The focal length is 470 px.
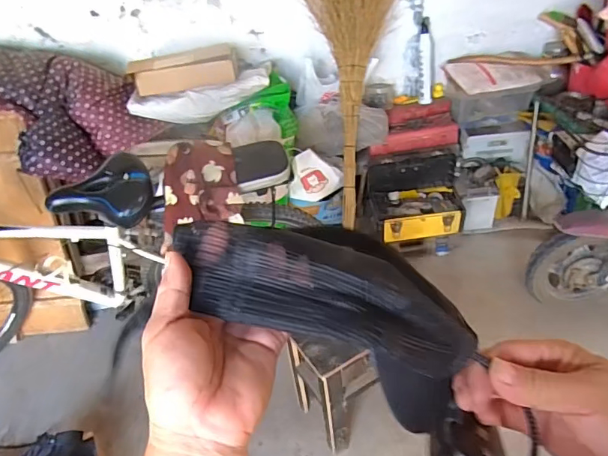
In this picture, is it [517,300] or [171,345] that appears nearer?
[171,345]

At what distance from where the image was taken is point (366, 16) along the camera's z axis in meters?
1.687

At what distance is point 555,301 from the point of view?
1.702 metres

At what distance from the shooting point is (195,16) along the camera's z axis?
5.749 ft

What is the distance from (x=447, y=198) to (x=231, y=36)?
1083mm

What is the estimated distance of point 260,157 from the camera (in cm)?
127.5

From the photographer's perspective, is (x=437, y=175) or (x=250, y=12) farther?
(x=437, y=175)

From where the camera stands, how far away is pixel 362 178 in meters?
1.938

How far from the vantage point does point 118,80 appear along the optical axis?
165.5cm

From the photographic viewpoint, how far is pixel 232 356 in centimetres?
28.1

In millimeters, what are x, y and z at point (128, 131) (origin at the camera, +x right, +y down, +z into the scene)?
(-611, -335, 1624)

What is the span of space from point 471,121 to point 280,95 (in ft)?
2.666

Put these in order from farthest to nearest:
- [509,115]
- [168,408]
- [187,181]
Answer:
1. [509,115]
2. [187,181]
3. [168,408]

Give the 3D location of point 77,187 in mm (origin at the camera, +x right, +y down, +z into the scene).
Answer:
(-552, -98, 1136)

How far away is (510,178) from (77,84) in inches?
67.57

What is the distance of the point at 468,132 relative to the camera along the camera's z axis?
6.468 feet

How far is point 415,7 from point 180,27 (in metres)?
0.922

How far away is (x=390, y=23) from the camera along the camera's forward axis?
1.857m

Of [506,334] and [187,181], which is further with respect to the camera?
[506,334]

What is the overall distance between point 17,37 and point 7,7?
10.7cm

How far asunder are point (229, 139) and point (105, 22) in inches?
24.99

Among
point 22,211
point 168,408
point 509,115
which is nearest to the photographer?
point 168,408

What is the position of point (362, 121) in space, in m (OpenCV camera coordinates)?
(0.233, -0.426, 1.860)
